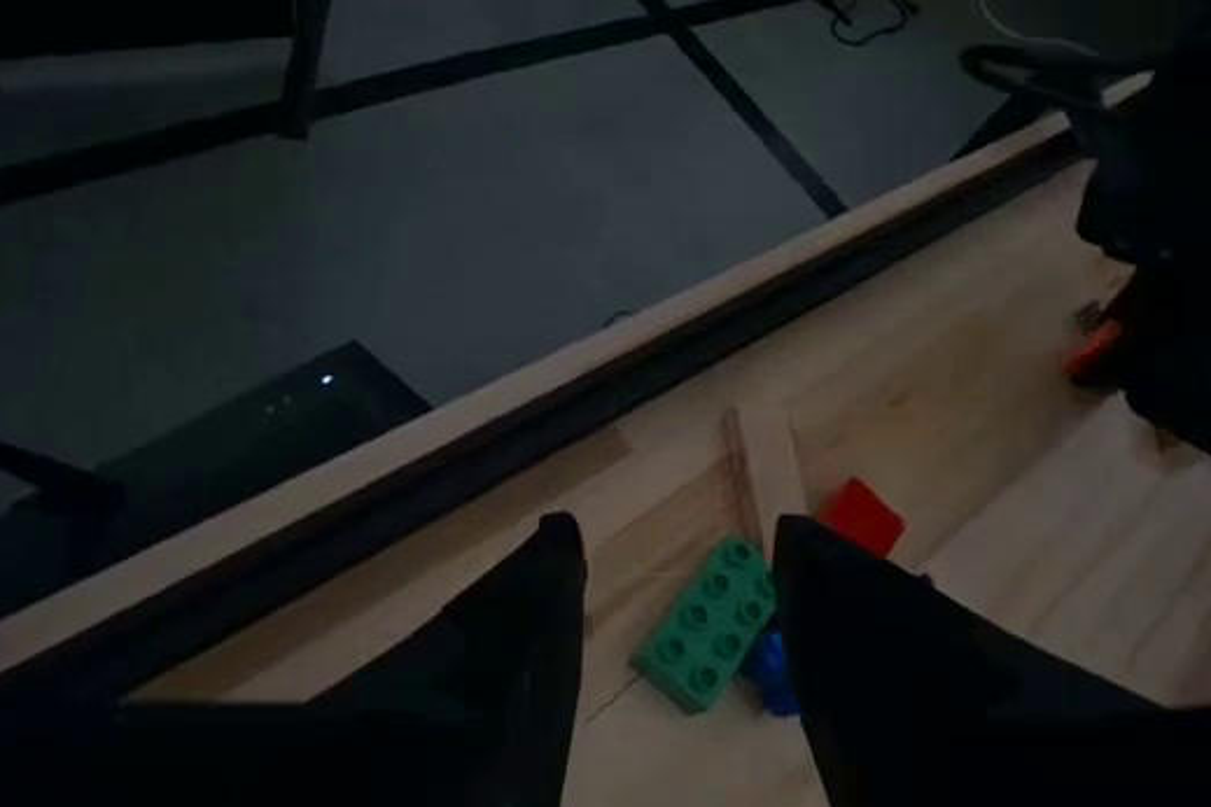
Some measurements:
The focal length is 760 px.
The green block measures 3.1cm across.
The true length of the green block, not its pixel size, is 6.4cm.
